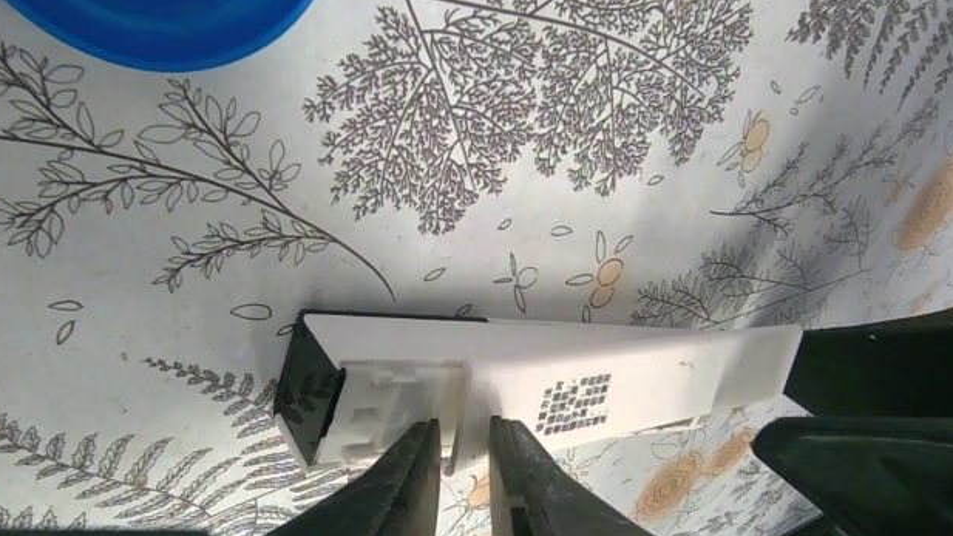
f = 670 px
How far to the left or right of where the gripper is pointing is the blue blob? Tell me briefly. Answer: About 4.0 centimetres to the left, I think.
How far away along the pointing direction is the blue blob from the gripper fingertips? Tell me briefly. Answer: Approx. 1.2 centimetres.
